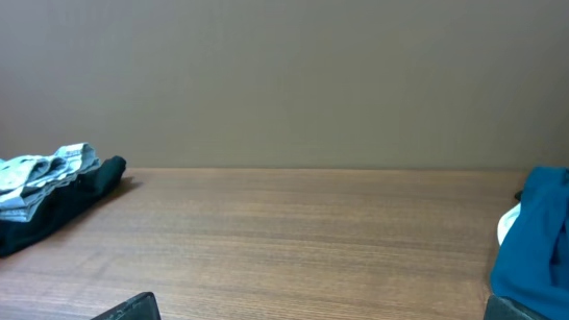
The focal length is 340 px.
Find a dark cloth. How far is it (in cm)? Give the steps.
Pixel: (72, 198)
Edges: (52, 192), (69, 220)
Span in pixels = sqrt((69 - 52)^2 + (220 - 192)^2) = 33 px
Real span ≈ 5.1 cm
Depth = focal length * real span / span in pixels = 340 * 5.1 / 33 = 52.5 cm
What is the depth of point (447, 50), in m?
0.517
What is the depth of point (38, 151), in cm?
76.1
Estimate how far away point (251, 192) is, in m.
0.581
